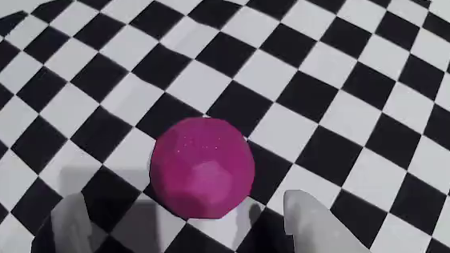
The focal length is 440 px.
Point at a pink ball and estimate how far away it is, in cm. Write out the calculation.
Position in the image: (202, 167)
Edge pixels: (150, 168), (254, 168)
Apparent size = 254 − 150 = 104 px
True size ≈ 3.3 cm
Depth = focal length × true size / apparent size = 440 × 3.3 / 104 = 14.0 cm
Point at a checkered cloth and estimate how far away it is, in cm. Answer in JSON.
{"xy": [344, 82], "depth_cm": 18.3}
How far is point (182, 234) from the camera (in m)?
0.149
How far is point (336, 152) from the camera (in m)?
0.165
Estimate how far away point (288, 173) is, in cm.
16.1
